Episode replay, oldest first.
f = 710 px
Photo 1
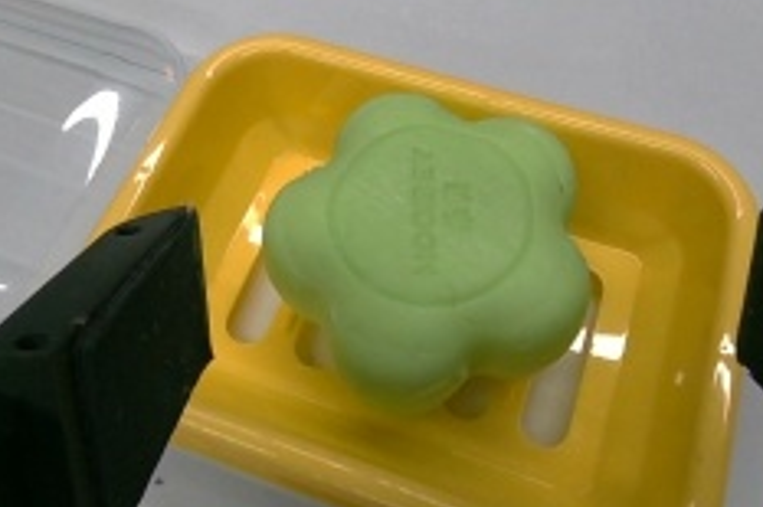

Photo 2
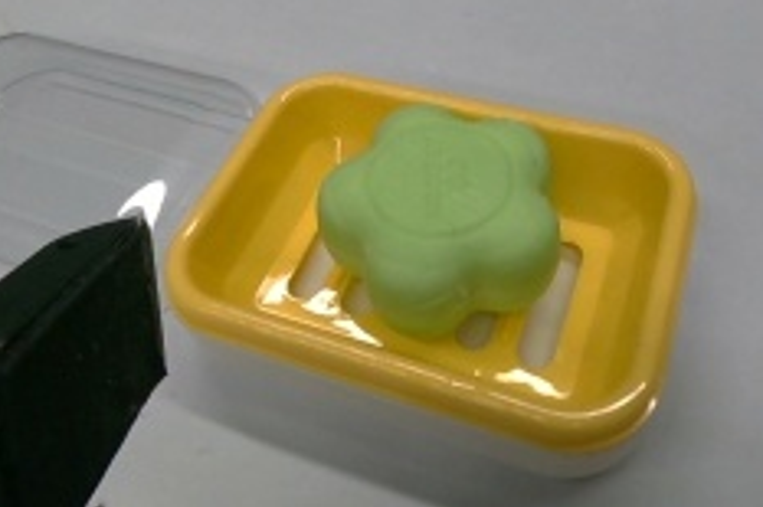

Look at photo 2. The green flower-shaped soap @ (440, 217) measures 6.4 cm across.
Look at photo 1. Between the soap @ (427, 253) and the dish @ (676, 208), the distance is 6.3 cm.
